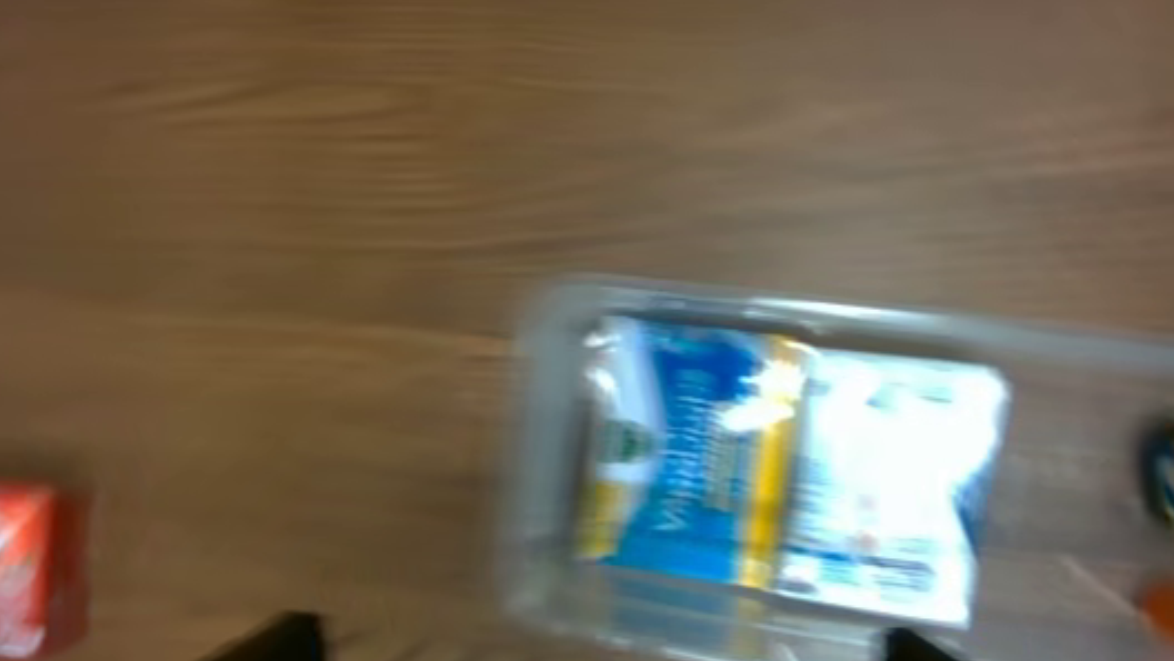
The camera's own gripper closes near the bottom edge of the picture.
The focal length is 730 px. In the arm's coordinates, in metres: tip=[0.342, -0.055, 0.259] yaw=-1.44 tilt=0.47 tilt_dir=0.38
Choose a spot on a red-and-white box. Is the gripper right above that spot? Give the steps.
Red-and-white box: at (1, 570)
Spot straight below the gripper: (659, 471)
Gap right in the image ≈ -0.346 m
Gap up in the image ≈ -0.060 m
Image right, in the arm's axes = (cos(yaw), sin(yaw)) = (cos(-1.44), sin(-1.44)) = (0.130, -0.991)
Image up, in the arm's axes = (-sin(yaw), cos(yaw)) = (0.991, 0.130)
Move = gap right × image right + gap up × image up = -0.346 × (0.130, -0.991) + (-0.060) × (0.991, 0.130) = (-0.104, 0.335) m
New position = tip + move = (0.342, -0.055) + (-0.104, 0.335) = (0.238, 0.280) m
Distance to move = √((-0.104)² + 0.335²) = 0.351 m
Lined up (within 0.02 m)? 0.351 ≥ 0.02, so no
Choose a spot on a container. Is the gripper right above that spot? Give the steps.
Container: at (1057, 639)
Spot straight below the gripper: (659, 471)
Gap right in the image ≈ 0.184 m
Gap up in the image ≈ -0.079 m
Image right, in the arm's axes = (cos(yaw), sin(yaw)) = (cos(-1.44), sin(-1.44)) = (0.130, -0.991)
Image up, in the arm's axes = (-sin(yaw), cos(yaw)) = (0.991, 0.130)
Move = gap right × image right + gap up × image up = 0.184 × (0.130, -0.991) + (-0.079) × (0.991, 0.130) = (-0.054, -0.193) m
New position = tip + move = (0.342, -0.055) + (-0.054, -0.193) = (0.288, -0.248) m
Distance to move = √((-0.054)² + (-0.193)²) = 0.200 m
Lined up (within 0.02 m)? 0.200 ≥ 0.02, so no
